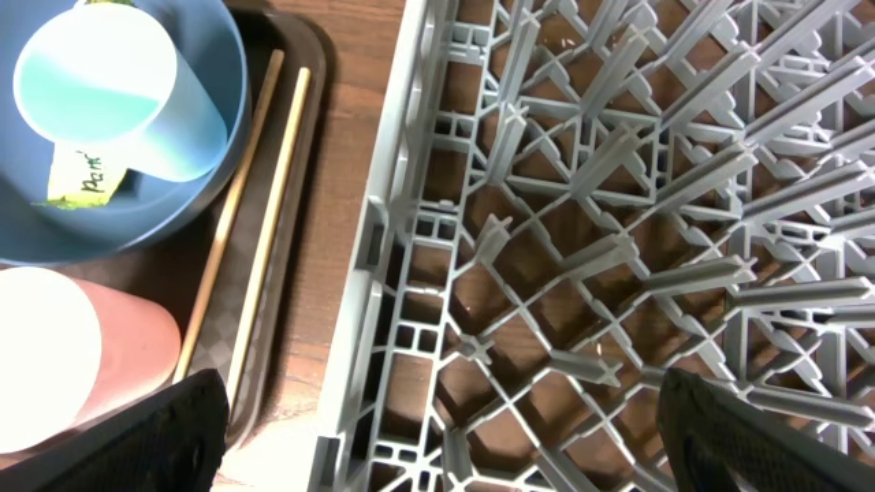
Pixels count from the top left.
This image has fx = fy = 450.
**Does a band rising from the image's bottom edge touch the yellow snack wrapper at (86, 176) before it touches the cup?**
yes

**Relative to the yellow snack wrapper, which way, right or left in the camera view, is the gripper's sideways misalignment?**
right

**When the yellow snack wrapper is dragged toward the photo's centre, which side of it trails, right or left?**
left

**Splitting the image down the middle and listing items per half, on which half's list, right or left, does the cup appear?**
left

